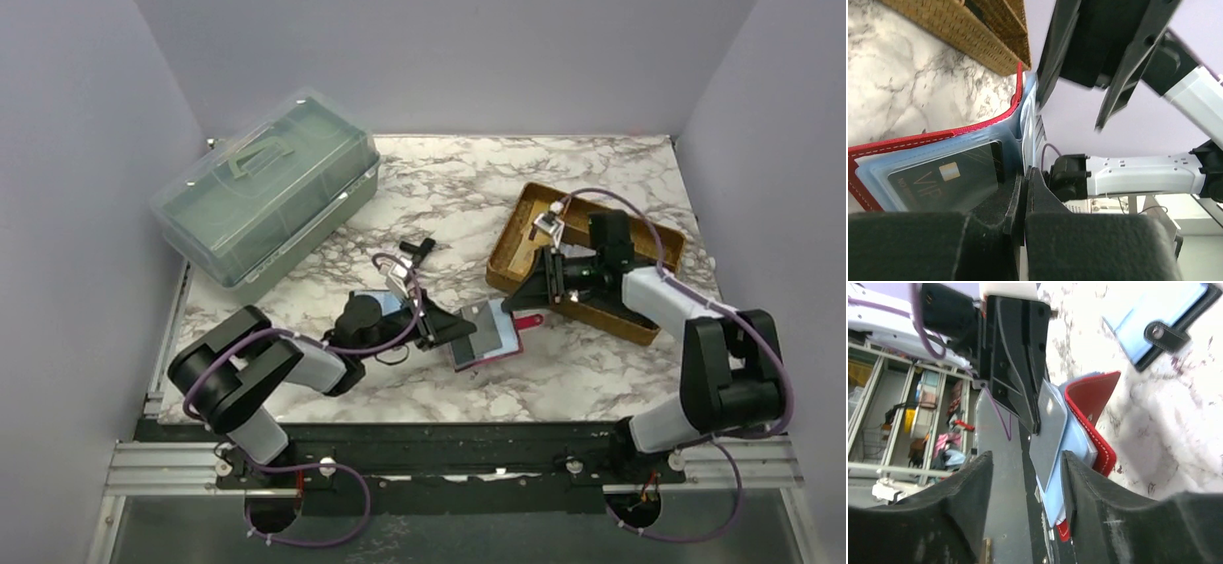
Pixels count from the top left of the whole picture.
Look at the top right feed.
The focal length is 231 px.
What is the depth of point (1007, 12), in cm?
38.2
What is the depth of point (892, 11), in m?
0.218
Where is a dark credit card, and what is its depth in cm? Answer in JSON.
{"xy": [945, 178], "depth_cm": 11.5}
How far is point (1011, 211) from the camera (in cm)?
7.7
